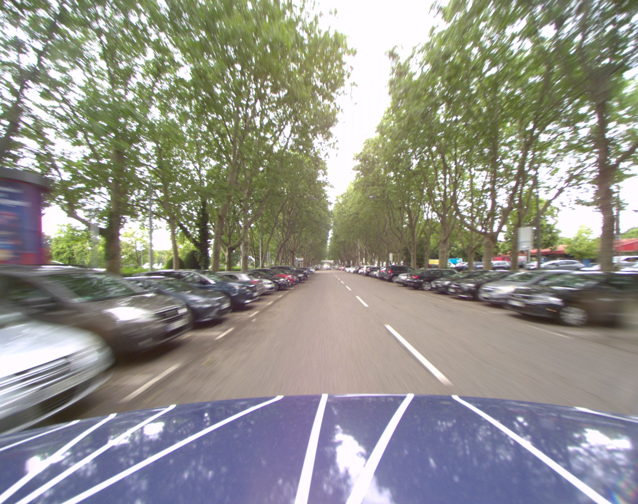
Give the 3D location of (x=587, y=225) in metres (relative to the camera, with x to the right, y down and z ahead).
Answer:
(40.66, -3.88, 37.54)

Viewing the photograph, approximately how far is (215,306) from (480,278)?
1185 cm

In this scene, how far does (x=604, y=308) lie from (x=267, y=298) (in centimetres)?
1247

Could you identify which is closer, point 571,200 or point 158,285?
point 158,285

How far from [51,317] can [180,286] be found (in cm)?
392

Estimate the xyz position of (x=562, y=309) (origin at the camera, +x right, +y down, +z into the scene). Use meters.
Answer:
(6.12, 1.44, 6.11)

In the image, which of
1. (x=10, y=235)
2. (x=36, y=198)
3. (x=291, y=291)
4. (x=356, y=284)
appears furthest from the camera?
(x=356, y=284)

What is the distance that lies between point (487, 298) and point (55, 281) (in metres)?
11.9

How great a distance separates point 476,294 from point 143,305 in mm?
11436

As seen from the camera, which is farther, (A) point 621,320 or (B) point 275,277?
(B) point 275,277

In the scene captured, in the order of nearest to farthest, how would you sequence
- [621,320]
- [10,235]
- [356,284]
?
[621,320], [10,235], [356,284]

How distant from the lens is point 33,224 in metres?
6.89

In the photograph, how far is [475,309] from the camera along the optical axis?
937 centimetres

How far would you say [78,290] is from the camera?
5.52 m

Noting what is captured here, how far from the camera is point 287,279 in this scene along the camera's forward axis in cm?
1888

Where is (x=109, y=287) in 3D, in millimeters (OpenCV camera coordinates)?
(-4390, 769, 5428)

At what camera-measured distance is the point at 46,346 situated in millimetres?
3006

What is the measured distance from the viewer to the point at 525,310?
670 centimetres

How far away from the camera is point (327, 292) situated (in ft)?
51.3

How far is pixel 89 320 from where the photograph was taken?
3997mm

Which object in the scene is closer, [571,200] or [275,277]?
[275,277]

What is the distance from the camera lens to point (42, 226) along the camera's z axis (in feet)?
23.4

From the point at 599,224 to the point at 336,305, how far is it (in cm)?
1065
